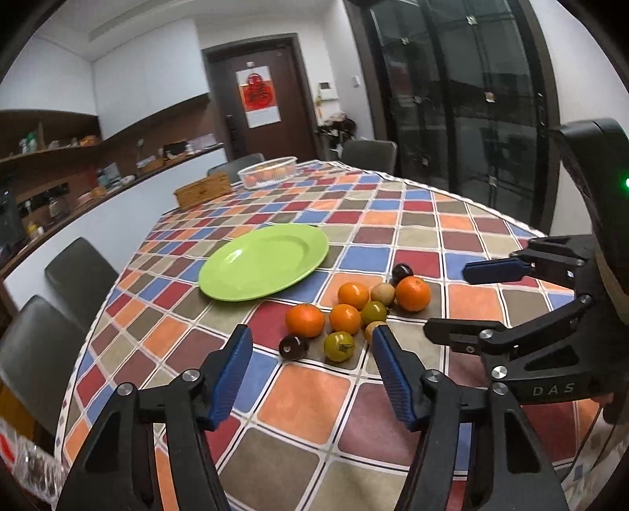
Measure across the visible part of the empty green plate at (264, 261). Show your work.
Physical size ≈ 22.0 cm
Edges: (199, 287), (326, 236)
Size in pixels = sqrt((326 - 199)^2 + (287 - 236)^2) = 137 px
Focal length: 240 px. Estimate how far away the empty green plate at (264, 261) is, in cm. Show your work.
Distance from the camera = focal length * physical size / size in pixels = 240 * 22.0 / 137 = 38.5 cm
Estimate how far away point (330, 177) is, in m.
0.833
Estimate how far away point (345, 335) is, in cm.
21.8
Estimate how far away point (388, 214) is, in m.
0.478
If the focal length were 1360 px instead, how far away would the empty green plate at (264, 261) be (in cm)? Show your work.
Distance from the camera = focal length * physical size / size in pixels = 1360 * 22.0 / 137 = 218.4 cm
